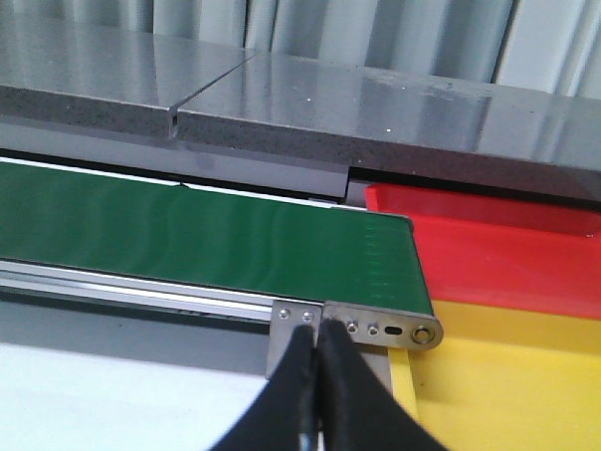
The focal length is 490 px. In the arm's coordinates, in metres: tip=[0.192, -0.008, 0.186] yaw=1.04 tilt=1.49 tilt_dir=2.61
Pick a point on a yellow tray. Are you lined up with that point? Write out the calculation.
Yellow tray: at (527, 389)
Where the gripper would land, going straight down: below the picture
Offset right in the picture ≈ 0.171 m
Offset up in the picture ≈ 0.192 m
Picture right, in the arm's axes = (cos(yaw), sin(yaw)) = (cos(1.04), sin(1.04)) = (0.506, 0.862)
Picture up, in the arm's axes = (-sin(yaw), cos(yaw)) = (-0.862, 0.506)
Move = offset right × picture right + offset up × picture up = 0.171 × (0.506, 0.862) + 0.192 × (-0.862, 0.506) = (-0.079, 0.245) m
New position = tip + move = (0.192, -0.008) + (-0.079, 0.245) = (0.113, 0.237) m
Distance to move = √((-0.079)² + 0.245²) = 0.257 m
Lined up (within 0.02 m)? 0.257 ≥ 0.02, so no
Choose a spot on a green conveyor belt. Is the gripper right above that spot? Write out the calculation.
Green conveyor belt: at (200, 234)
Where the gripper would land, going straight down: below the picture
Offset right in the picture ≈ -0.086 m
Offset up in the picture ≈ 0.253 m
Picture right, in the arm's axes = (cos(yaw), sin(yaw)) = (cos(1.04), sin(1.04)) = (0.506, 0.862)
Picture up, in the arm's axes = (-sin(yaw), cos(yaw)) = (-0.862, 0.506)
Move = offset right × picture right + offset up × picture up = -0.086 × (0.506, 0.862) + 0.253 × (-0.862, 0.506) = (-0.262, 0.054) m
New position = tip + move = (0.192, -0.008) + (-0.262, 0.054) = (-0.070, 0.046) m
Distance to move = √((-0.262)² + 0.054²) = 0.268 m
Lined up (within 0.02 m)? 0.268 ≥ 0.02, so no
